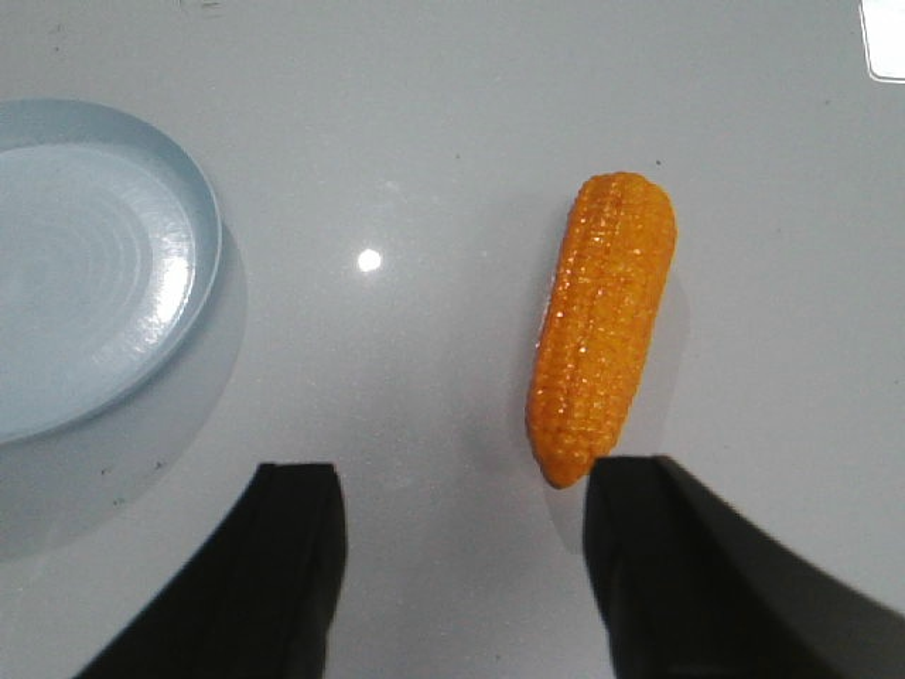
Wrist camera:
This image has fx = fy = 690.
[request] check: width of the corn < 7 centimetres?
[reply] yes
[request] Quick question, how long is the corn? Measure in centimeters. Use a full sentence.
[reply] The true length of the corn, not its pixel size, is 13.2 centimetres.
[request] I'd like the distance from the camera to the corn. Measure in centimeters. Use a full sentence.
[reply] Seen from the camera, the corn lies at a depth of 27.6 centimetres.
